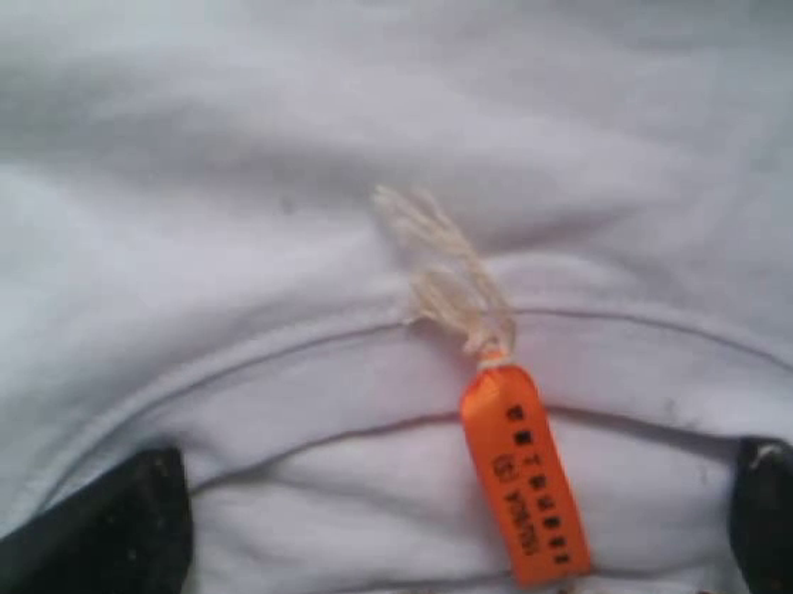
how much do we translate the arm in the plane at right angles to the fingers to target the collar at <353, 383>
In centimetres, please. -> 1.8 cm to the left and 1.8 cm up
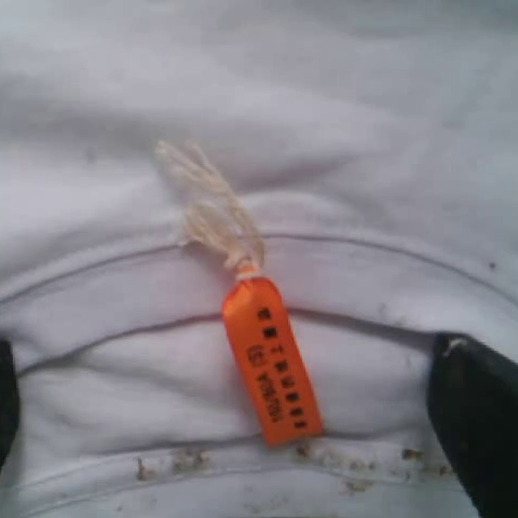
how much do we translate the arm in the plane at right angles to the fingers to target the ribbed collar at <89, 291>
In centimetres, please. -> 3.0 cm to the left and 1.8 cm up
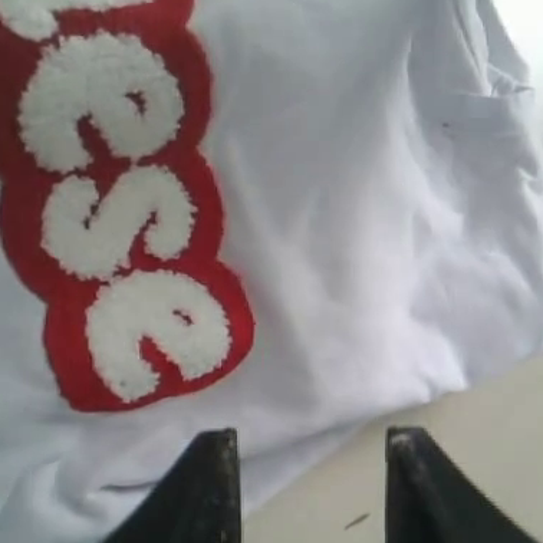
how much do we translate the arm in the plane at right angles to the fingers to target the logo at <114, 224>
In centimetres, please. -> 5.9 cm to the left and 1.6 cm up
